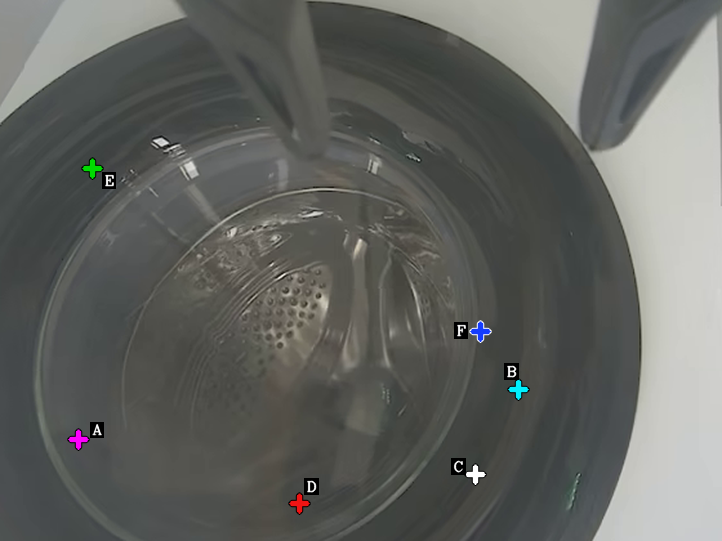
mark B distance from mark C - 5 cm
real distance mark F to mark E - 30 cm
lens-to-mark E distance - 47 cm
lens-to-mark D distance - 38 cm
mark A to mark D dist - 14 cm
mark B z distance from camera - 36 cm
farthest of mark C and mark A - mark A
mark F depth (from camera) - 39 cm
